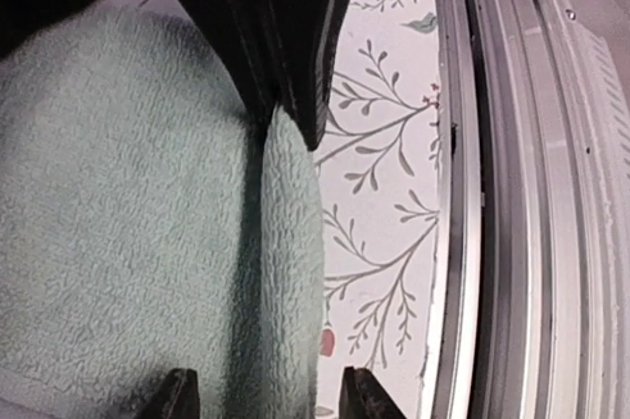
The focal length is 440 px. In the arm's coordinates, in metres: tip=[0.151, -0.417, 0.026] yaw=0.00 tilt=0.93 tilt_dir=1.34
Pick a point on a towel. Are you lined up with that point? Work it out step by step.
Towel: at (86, 227)
Where the gripper would land, going straight down: (270, 387)
Gap right in the picture: about -0.048 m
Gap up in the picture: about 0.039 m
Picture right, in the arm's axes = (cos(yaw), sin(yaw)) = (cos(0.00), sin(0.00)) = (1.000, 0.000)
Picture up, in the arm's axes = (-sin(yaw), cos(yaw)) = (0.000, 1.000)
Move = gap right * picture right + gap up * picture up = -0.048 * (1.000, 0.000) + 0.039 * (0.000, 1.000) = (-0.048, 0.039) m
New position = tip + move = (0.151, -0.417) + (-0.048, 0.039) = (0.103, -0.378) m
Distance to move = sqrt((-0.048)^2 + 0.039^2) = 0.062 m
Lined up (within 0.02 m)? 0.062 >= 0.02, so no
